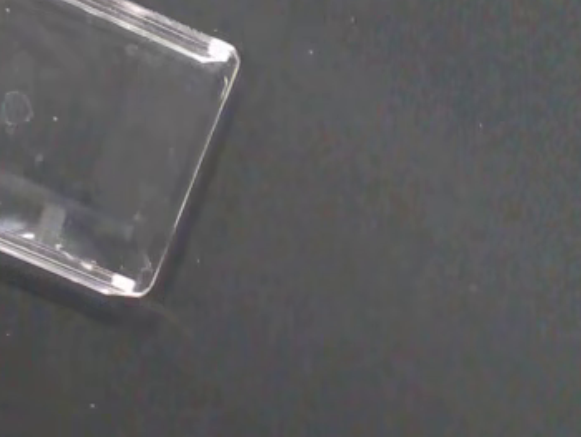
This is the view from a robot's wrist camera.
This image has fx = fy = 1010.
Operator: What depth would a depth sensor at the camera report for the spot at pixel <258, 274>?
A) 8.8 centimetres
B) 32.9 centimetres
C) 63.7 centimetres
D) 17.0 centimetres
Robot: B)
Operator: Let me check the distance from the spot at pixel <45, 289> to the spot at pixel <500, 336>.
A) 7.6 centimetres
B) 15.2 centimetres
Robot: B)
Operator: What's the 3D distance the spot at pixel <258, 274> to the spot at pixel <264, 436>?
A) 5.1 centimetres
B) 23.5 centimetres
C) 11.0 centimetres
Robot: A)
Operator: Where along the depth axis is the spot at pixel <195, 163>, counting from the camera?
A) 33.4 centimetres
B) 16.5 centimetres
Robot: A)
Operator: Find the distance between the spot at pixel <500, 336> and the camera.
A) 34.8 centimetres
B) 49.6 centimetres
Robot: A)
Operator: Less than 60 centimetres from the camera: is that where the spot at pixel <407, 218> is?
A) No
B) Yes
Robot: B)
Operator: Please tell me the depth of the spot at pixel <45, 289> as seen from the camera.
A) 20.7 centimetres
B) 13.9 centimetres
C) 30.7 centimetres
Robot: C)
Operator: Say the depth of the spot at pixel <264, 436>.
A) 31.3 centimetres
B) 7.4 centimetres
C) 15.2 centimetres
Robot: A)
